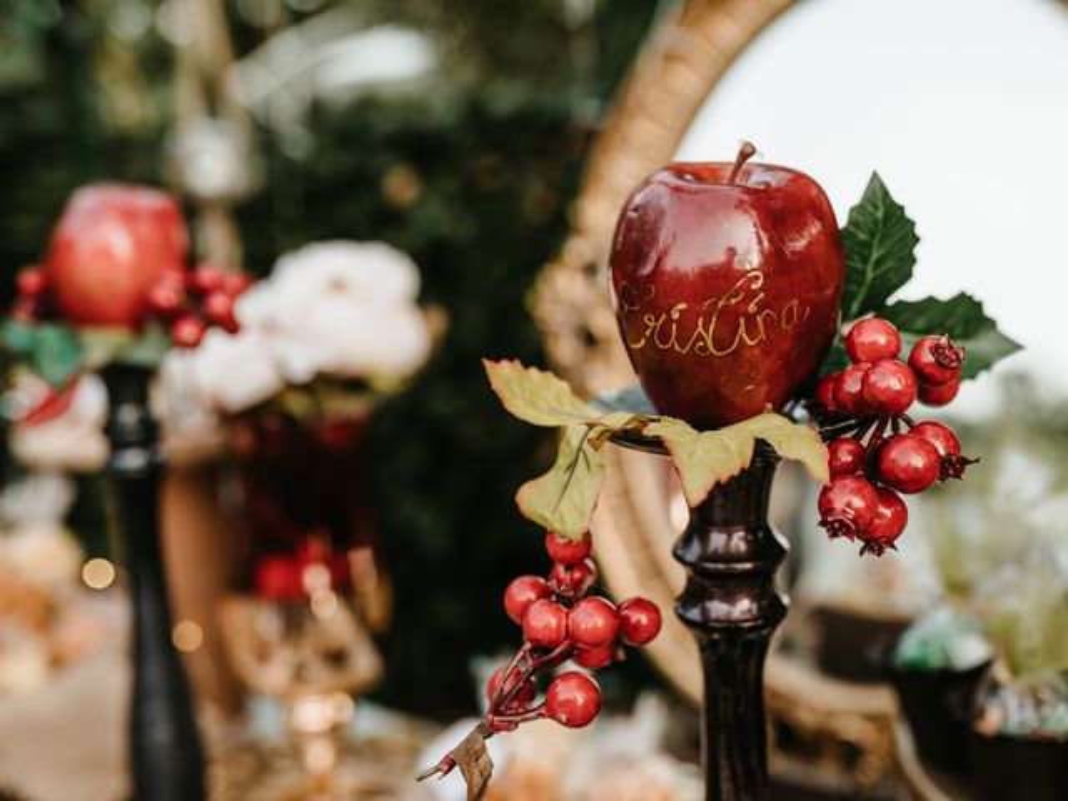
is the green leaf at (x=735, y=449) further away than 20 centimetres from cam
yes
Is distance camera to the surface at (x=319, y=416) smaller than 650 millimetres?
no
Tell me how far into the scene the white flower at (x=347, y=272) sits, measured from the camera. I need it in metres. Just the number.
0.88
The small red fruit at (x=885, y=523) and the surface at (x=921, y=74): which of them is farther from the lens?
surface at (x=921, y=74)
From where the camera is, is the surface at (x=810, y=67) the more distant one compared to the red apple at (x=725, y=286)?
yes
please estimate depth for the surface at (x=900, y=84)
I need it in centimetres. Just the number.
82
